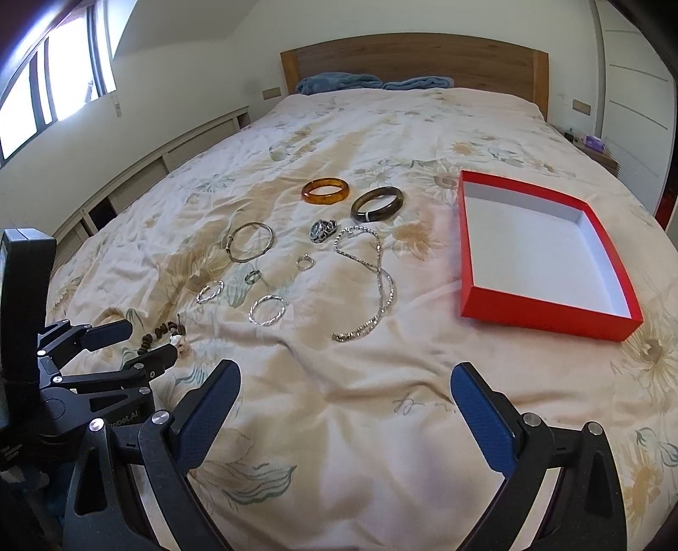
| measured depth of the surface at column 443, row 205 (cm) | 32.1 |
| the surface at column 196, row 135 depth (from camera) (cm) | 138.1 |
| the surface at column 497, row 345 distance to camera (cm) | 17.9 |
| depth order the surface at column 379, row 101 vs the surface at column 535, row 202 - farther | surface at column 379, row 101 |
